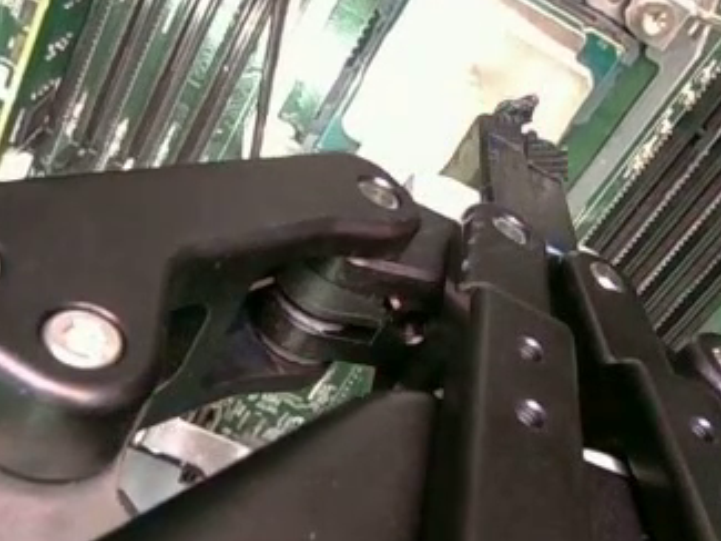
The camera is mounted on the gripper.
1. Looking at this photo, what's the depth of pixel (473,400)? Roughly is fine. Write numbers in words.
eight centimetres
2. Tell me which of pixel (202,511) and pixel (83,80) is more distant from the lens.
pixel (83,80)
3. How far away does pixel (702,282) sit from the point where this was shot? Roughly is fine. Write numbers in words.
twenty-one centimetres
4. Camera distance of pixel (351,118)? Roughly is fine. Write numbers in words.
nineteen centimetres
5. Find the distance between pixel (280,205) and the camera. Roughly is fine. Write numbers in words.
ten centimetres
